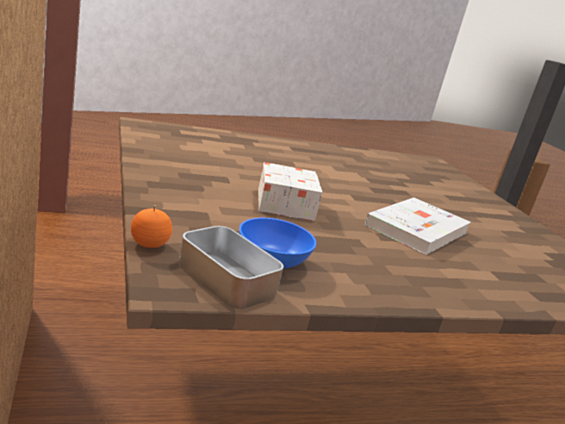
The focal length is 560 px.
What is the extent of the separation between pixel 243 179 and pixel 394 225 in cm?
35.9

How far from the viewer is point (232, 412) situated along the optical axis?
58.46 inches

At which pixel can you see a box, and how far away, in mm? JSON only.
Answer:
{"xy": [288, 192], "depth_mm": 1098}

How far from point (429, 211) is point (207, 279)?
2.061ft

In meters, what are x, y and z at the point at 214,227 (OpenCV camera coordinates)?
(-0.108, 0.026, 0.889)

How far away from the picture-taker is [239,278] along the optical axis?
0.758m

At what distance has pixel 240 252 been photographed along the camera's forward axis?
2.897 feet

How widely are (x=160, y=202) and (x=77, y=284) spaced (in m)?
0.975

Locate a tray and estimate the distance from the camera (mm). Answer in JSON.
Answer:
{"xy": [235, 260], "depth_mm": 894}

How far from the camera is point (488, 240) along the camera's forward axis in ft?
4.048

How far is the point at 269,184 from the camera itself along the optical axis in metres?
1.090

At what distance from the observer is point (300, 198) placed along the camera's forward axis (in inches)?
43.49

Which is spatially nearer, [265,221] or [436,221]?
[265,221]

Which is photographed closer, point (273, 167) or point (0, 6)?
point (0, 6)

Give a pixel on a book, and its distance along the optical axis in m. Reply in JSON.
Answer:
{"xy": [418, 225], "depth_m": 1.150}

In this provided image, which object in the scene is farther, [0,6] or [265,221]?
[265,221]

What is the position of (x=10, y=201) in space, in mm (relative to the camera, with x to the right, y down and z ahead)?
(-512, -20, 1039)

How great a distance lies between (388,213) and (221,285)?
1.682 ft

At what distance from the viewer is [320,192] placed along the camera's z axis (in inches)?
43.37

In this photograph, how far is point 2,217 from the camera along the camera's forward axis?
95.2 centimetres

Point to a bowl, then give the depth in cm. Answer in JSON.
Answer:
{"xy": [279, 240], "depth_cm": 97.1}
